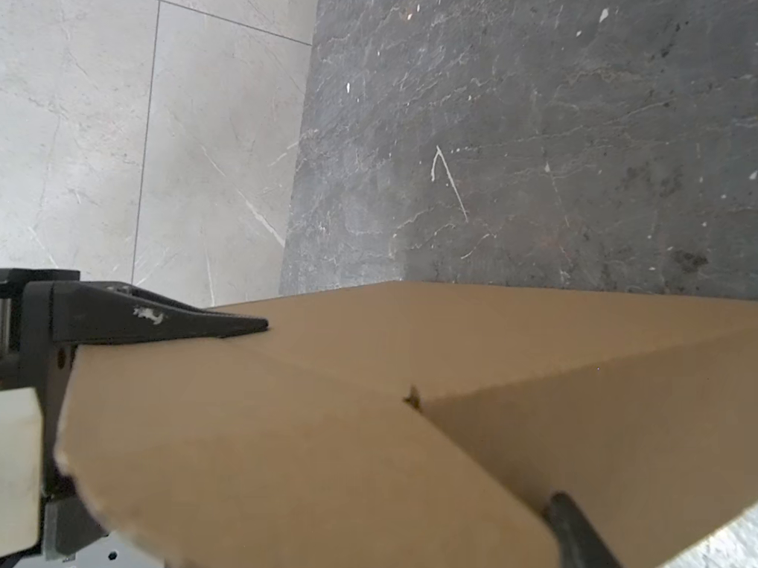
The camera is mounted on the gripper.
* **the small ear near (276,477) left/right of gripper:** Left
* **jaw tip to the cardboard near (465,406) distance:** 2 cm
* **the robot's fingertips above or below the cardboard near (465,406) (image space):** Below
